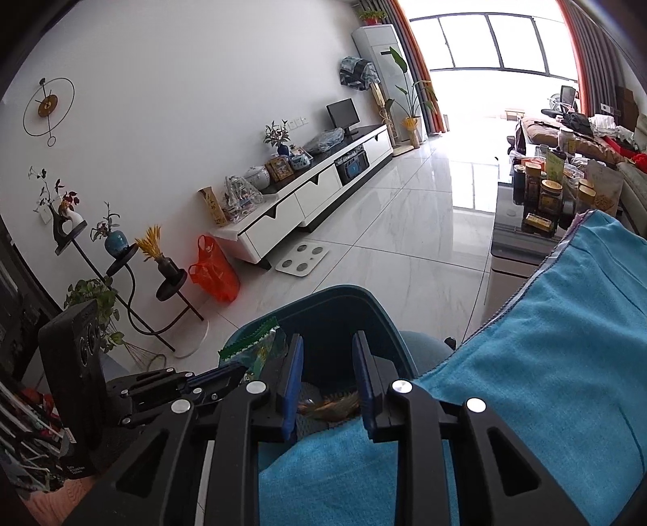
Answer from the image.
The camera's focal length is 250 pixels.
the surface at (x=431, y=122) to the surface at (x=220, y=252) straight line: 3.11 metres.
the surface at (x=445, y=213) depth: 1.47 metres.
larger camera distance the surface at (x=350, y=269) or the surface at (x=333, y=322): The surface at (x=350, y=269).
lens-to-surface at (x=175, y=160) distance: 1.25 metres.
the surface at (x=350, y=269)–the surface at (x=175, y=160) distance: 1.31 metres.
